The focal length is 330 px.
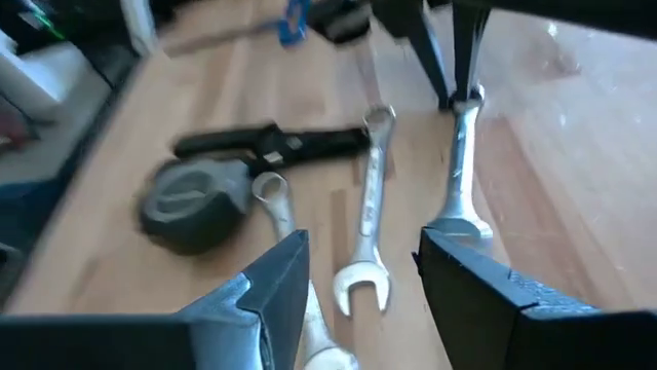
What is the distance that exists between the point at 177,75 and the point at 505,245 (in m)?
0.357

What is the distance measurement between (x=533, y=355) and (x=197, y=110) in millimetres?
317

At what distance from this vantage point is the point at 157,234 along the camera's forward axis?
0.610ft

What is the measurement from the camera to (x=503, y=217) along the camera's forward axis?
6.78 inches

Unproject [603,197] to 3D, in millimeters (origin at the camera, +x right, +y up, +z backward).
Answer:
(134, -6, -165)

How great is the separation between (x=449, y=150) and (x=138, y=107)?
311 millimetres

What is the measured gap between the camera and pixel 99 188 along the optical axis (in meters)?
0.277

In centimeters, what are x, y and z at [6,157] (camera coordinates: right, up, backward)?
(-190.3, 16.5, -191.2)

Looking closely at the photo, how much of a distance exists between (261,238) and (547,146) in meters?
0.177

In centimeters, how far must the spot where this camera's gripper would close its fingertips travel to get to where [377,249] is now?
7.3

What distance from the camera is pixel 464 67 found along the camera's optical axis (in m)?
0.222

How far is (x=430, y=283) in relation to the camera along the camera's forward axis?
0.094m

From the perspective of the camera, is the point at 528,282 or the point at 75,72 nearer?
the point at 528,282

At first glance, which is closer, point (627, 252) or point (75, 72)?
point (627, 252)

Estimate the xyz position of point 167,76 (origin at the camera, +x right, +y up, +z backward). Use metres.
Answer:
(-0.186, 0.122, -0.367)

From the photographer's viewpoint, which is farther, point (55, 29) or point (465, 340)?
point (55, 29)

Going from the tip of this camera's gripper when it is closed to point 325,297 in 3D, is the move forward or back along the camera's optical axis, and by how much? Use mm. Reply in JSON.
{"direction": "forward", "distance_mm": 62}

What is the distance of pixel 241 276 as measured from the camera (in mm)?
72

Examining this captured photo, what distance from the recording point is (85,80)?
2.311m

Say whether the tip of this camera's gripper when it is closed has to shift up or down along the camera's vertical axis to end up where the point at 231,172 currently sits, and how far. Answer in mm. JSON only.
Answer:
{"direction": "up", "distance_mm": 27}

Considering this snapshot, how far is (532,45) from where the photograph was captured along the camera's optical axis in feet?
0.799

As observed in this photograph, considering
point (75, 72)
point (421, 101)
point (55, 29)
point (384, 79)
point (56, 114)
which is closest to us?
point (421, 101)

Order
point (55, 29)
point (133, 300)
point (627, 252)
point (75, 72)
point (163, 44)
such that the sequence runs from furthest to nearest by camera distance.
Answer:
point (75, 72)
point (55, 29)
point (163, 44)
point (133, 300)
point (627, 252)

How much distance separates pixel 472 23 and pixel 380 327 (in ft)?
0.631

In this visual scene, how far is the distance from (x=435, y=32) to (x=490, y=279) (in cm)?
26.7

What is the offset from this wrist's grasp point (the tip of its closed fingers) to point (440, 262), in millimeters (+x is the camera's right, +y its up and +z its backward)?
(17, -1, 22)

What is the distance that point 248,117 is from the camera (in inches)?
11.05
